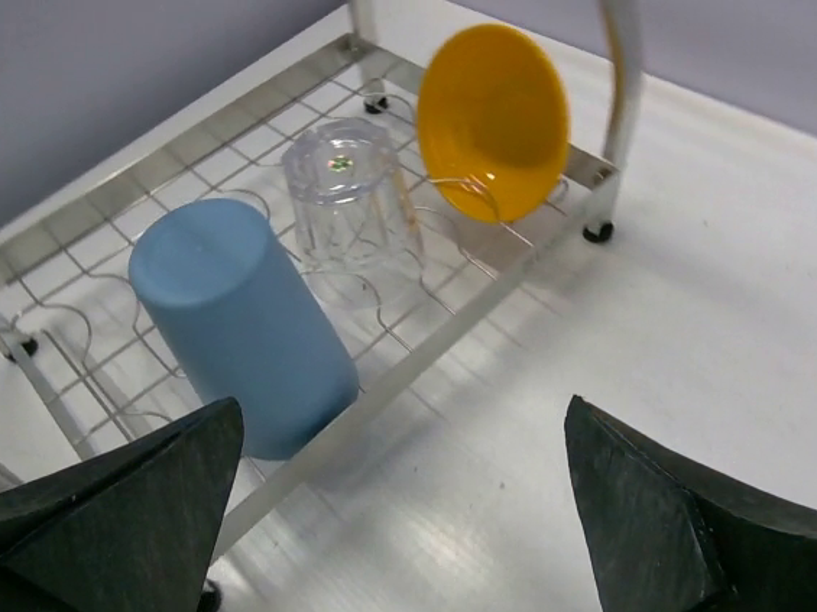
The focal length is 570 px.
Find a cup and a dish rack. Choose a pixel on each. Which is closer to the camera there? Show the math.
Cup: at (224, 295), depth ≈ 22.5 cm
Dish rack: at (51, 290), depth ≈ 47.1 cm
Compare the depths: 22.5 < 47.1
Answer: cup
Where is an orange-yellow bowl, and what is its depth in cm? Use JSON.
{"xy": [493, 112], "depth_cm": 41.0}
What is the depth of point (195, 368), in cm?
25.3
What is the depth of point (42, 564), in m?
0.073
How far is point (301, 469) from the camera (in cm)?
30.6
